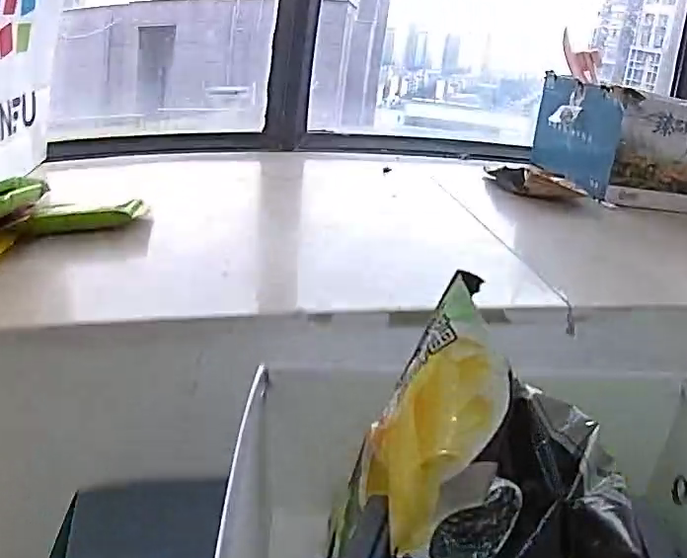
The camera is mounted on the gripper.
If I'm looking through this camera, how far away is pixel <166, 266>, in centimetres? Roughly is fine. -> The depth is 47 cm.
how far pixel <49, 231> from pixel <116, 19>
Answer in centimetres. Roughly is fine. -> Best guess: 46 cm.
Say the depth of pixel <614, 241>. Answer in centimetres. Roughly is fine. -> Roughly 60 cm.
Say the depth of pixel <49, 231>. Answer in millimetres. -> That's 525 mm.
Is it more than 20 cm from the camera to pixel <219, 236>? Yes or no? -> yes
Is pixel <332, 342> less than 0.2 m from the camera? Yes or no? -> no
